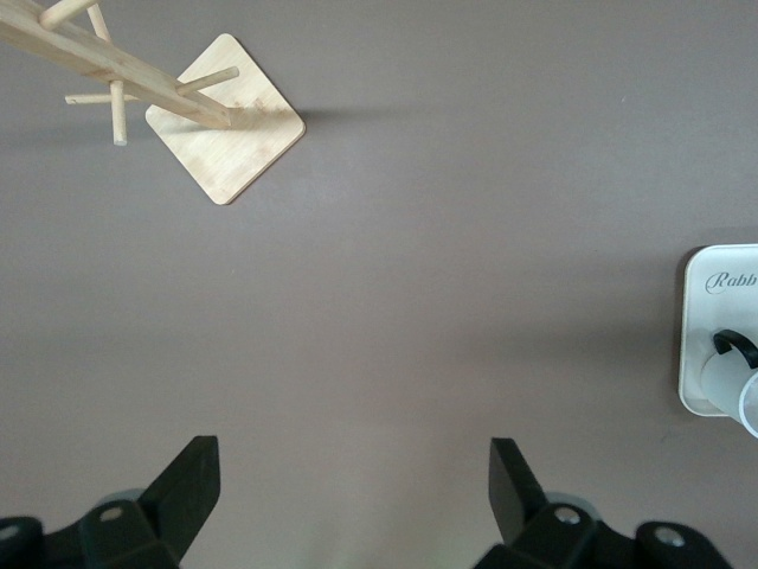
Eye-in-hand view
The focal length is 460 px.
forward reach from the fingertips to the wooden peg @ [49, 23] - 15.5 cm
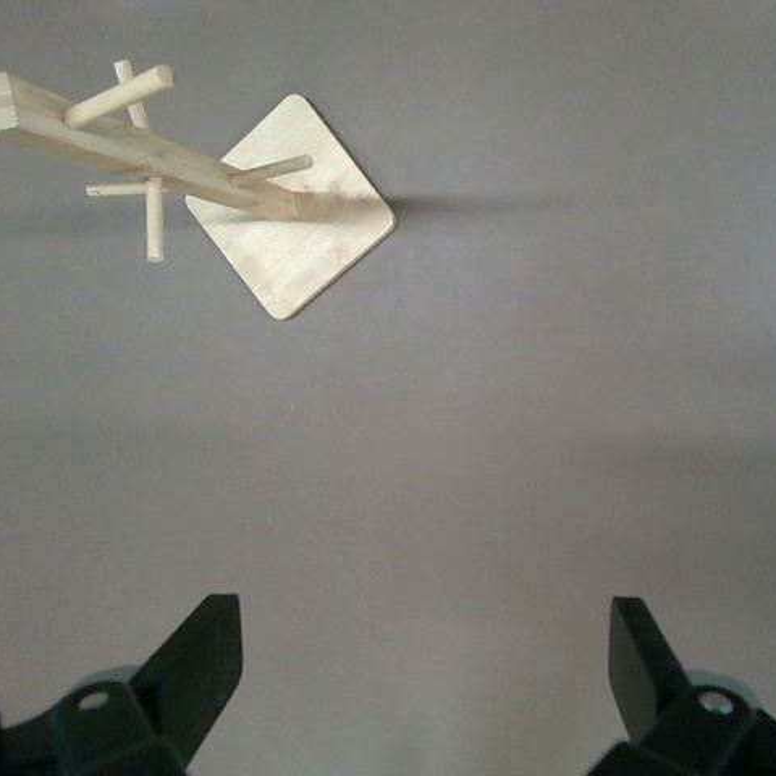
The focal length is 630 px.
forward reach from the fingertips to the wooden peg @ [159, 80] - 13.5 cm
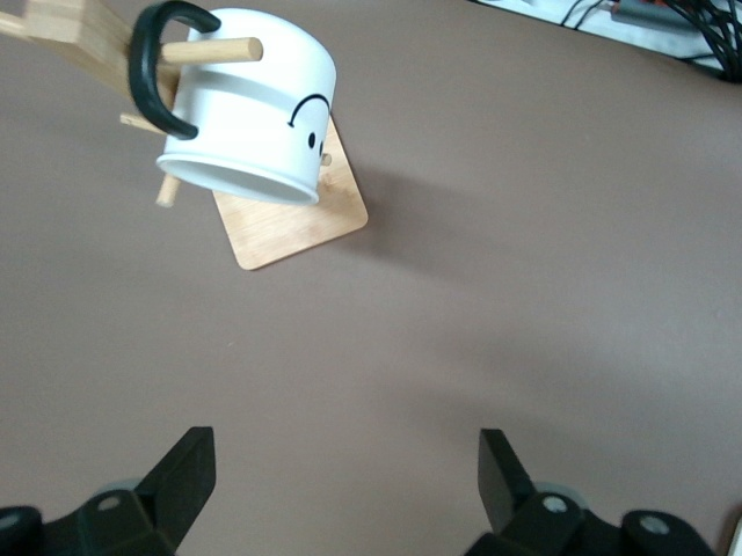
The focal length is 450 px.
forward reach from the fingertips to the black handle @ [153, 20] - 5.5 cm
